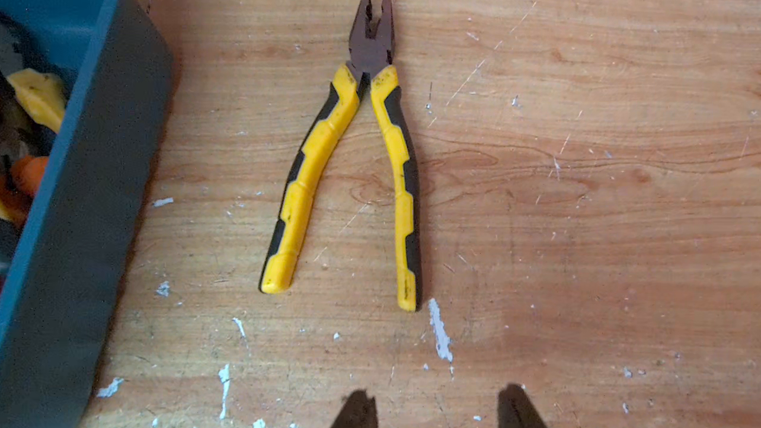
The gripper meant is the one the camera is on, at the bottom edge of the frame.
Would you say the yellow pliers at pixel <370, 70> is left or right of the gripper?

Left.

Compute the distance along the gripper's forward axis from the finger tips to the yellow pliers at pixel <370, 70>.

Roughly 16.3 centimetres.

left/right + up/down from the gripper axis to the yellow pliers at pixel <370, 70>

Left by 3.9 centimetres, then up by 4.1 centimetres.

